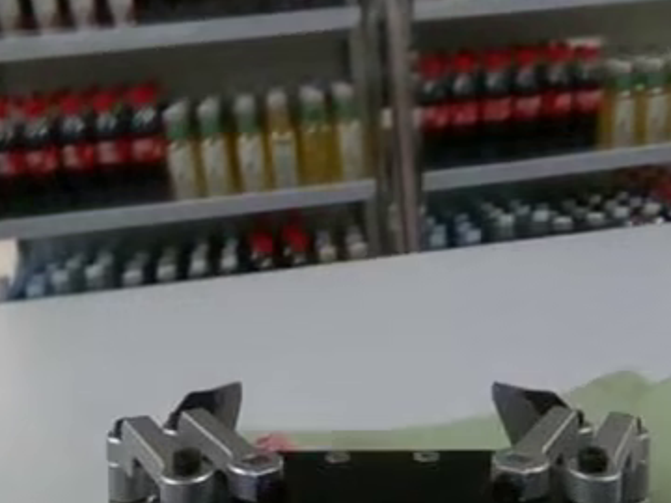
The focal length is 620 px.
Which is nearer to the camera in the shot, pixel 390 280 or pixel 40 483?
pixel 40 483

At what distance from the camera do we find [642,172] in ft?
5.233

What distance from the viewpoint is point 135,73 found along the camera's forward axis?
4.946ft

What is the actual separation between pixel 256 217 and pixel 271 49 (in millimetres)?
423

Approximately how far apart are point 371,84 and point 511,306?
2.704 ft

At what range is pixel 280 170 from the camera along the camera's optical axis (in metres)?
1.318

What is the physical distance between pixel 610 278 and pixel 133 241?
1.251 meters

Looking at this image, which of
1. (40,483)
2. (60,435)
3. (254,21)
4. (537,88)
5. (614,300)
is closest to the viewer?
(40,483)

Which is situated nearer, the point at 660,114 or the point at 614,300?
the point at 614,300

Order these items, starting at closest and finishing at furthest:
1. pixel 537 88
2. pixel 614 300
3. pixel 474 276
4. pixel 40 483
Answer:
pixel 40 483 → pixel 614 300 → pixel 474 276 → pixel 537 88

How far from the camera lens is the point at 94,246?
150.4 cm

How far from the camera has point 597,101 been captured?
1355 millimetres

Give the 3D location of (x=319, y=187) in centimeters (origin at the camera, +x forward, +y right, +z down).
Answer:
(131.6, -3.4, -13.7)

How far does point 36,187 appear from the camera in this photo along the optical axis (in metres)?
1.281

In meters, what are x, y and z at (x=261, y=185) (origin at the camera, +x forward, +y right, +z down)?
(1.323, -0.159, -0.142)

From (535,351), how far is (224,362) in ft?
0.739

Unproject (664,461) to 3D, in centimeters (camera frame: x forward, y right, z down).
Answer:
(29.8, 16.0, 10.2)

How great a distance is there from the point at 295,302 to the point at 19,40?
3.196 feet

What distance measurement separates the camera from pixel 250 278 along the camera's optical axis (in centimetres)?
61.4

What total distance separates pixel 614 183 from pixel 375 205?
67.9 cm

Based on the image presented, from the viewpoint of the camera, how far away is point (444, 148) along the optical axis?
1.370 meters

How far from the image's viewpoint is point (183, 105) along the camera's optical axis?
1298 mm
